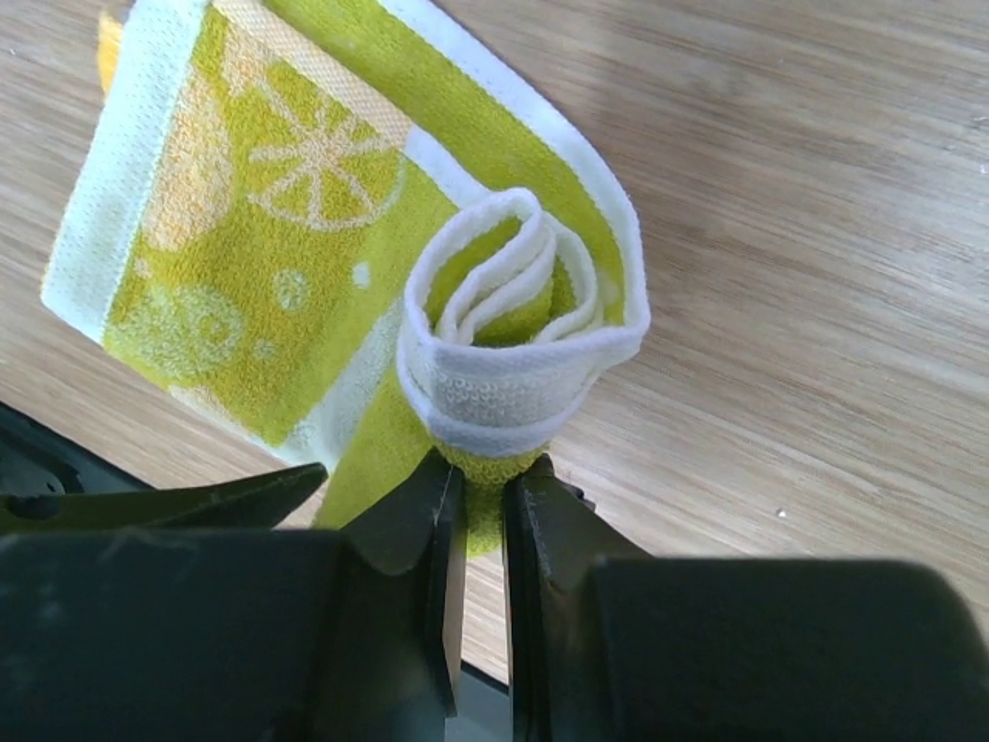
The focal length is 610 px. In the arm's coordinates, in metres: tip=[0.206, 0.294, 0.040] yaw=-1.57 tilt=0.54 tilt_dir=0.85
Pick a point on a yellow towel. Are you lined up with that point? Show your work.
Yellow towel: pixel (337, 231)
Going straight down, the gripper lands at: (528, 389)
Gap right in the image ~ -0.049 m
Gap up in the image ~ 0.043 m
Image right, in the arm's axes = (cos(yaw), sin(yaw)) = (cos(-1.57), sin(-1.57)) = (0.001, -1.000)
Image up, in the arm's axes = (-sin(yaw), cos(yaw)) = (1.000, 0.001)
Move = gap right * image right + gap up * image up = -0.049 * (0.001, -1.000) + 0.043 * (1.000, 0.001) = (0.043, 0.049) m
Goal = tip + move = (0.206, 0.294) + (0.043, 0.049) = (0.249, 0.343) m
Length of the move = sqrt(0.043**2 + 0.049**2) = 0.065 m
Lined up (within 0.02 m)? 0.065 >= 0.02, so no
